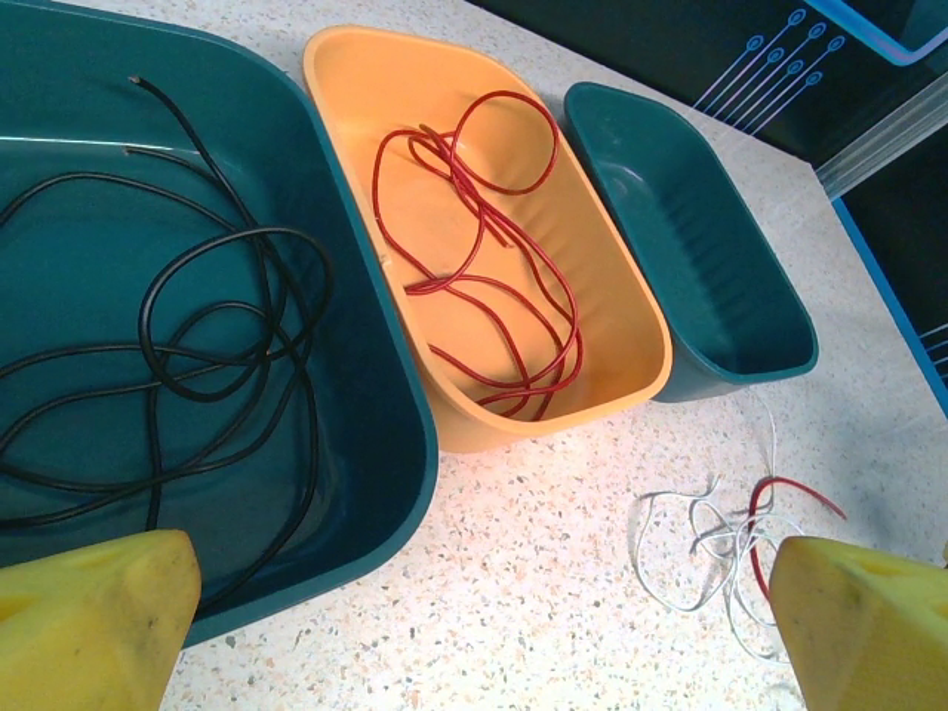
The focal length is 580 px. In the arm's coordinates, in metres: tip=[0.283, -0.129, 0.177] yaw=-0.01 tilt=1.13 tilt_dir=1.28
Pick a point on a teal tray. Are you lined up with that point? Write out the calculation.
Teal tray: pixel (738, 319)
Spot straight below the gripper: (259, 656)
Gap right in the picture ≈ 0.311 m
Gap up in the picture ≈ 0.253 m
Picture right, in the arm's axes = (cos(yaw), sin(yaw)) = (cos(-0.01), sin(-0.01)) = (1.000, -0.010)
Picture up, in the arm's axes = (-sin(yaw), cos(yaw)) = (0.010, 1.000)
Move = gap right × picture right + gap up × picture up = 0.311 × (1.000, -0.010) + 0.253 × (0.010, 1.000) = (0.314, 0.250) m
New position = tip + move = (0.283, -0.129) + (0.314, 0.250) = (0.597, 0.121) m
Length of the move = √(0.314² + 0.250²) = 0.401 m
Lined up (within 0.02 m)? 0.401 ≥ 0.02, so no
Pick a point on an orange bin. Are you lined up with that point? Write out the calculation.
Orange bin: pixel (376, 82)
Spot straight below the gripper: (259, 656)
Gap right in the picture ≈ -0.004 m
Gap up in the picture ≈ 0.303 m
Picture right, in the arm's axes = (cos(yaw), sin(yaw)) = (cos(-0.01), sin(-0.01)) = (1.000, -0.010)
Picture up, in the arm's axes = (-sin(yaw), cos(yaw)) = (0.010, 1.000)
Move = gap right × picture right + gap up × picture up = -0.004 × (1.000, -0.010) + 0.303 × (0.010, 1.000) = (-0.001, 0.303) m
New position = tip + move = (0.283, -0.129) + (-0.001, 0.303) = (0.282, 0.174) m
Length of the move = √((-0.001)² + 0.303²) = 0.303 m
Lined up (within 0.02 m)? 0.303 ≥ 0.02, so no
